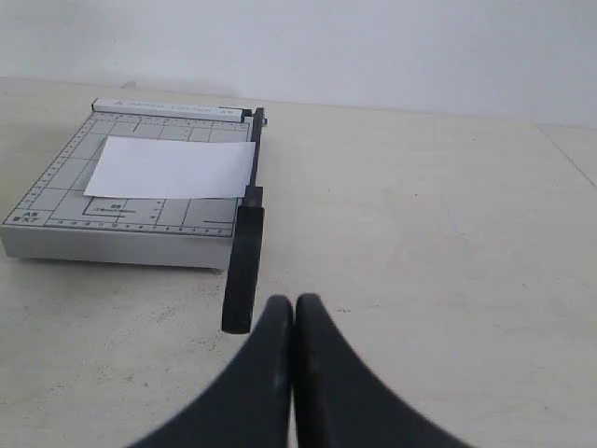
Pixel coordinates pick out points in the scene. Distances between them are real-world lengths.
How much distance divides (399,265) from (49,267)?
11.23 inches

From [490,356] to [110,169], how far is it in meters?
0.345

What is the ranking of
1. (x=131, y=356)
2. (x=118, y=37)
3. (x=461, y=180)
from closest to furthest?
(x=131, y=356)
(x=461, y=180)
(x=118, y=37)

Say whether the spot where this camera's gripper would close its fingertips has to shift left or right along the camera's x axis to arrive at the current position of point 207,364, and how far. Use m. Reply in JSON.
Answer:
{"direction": "left", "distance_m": 0.059}

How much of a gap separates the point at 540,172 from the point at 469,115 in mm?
155

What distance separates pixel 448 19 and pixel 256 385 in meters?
0.615

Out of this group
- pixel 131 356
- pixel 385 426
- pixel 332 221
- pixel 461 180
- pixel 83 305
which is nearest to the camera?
pixel 385 426

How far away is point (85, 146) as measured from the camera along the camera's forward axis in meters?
0.444

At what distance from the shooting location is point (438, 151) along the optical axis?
576 mm

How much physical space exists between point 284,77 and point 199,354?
43.7 cm

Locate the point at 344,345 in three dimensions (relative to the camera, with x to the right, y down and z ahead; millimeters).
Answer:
(9, 28, 90)

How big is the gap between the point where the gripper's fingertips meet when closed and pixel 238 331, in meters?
0.143

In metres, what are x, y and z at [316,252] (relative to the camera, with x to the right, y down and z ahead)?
(0.017, 0.042, 0.404)

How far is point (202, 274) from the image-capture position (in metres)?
0.371

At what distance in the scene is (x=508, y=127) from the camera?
65.5 centimetres

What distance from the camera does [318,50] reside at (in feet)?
2.037

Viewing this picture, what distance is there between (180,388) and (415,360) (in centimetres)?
15.9

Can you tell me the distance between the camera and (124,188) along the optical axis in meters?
0.393

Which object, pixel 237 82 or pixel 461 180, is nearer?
pixel 461 180

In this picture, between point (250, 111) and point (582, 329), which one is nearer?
point (582, 329)

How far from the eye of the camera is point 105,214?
14.32 inches

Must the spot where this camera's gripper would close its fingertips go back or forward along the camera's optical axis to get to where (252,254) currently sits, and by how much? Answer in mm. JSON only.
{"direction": "forward", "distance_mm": 162}

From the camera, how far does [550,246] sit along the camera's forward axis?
43.8 centimetres

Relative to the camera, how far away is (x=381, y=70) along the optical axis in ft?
2.082

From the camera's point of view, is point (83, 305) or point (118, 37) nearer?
point (83, 305)

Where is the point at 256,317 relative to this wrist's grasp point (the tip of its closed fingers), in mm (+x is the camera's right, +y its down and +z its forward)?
(-29, 52, 220)

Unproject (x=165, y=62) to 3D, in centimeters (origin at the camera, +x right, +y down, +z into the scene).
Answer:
(-18.1, -19.6, 63.7)
